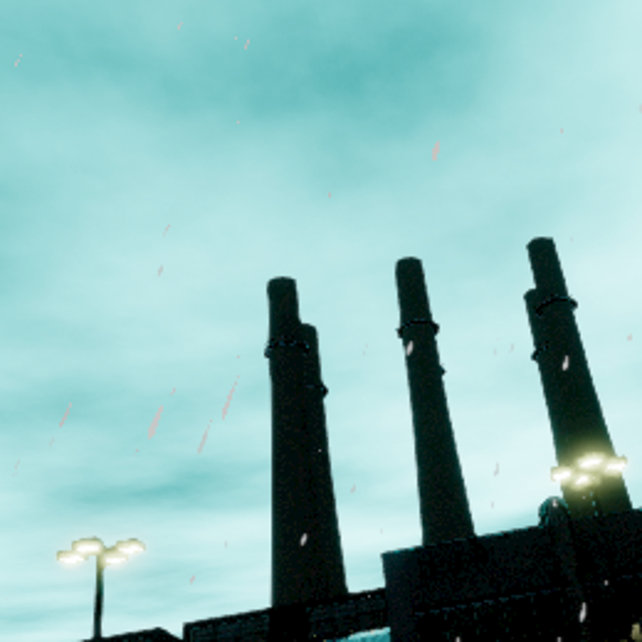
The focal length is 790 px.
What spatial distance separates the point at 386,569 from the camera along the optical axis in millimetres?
31568

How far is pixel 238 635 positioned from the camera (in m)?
42.1

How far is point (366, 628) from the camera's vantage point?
1600 inches

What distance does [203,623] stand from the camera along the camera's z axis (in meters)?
42.7

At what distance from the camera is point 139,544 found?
26.0 meters
